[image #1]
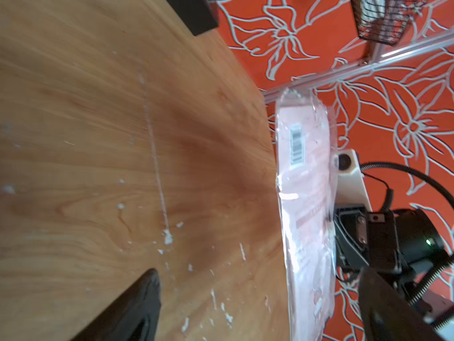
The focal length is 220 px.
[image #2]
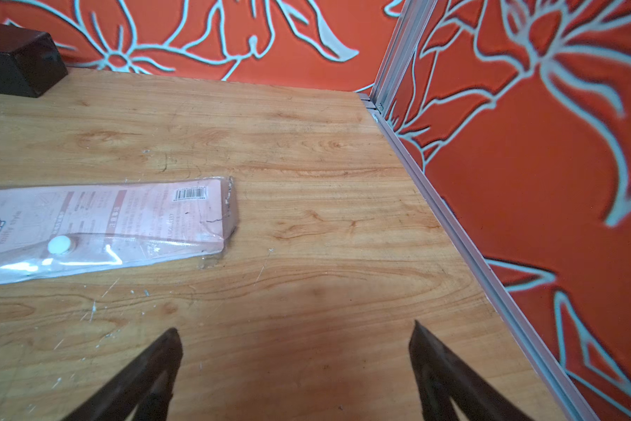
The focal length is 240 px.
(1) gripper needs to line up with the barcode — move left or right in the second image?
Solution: left
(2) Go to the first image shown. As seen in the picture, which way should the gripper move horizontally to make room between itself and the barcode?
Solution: left
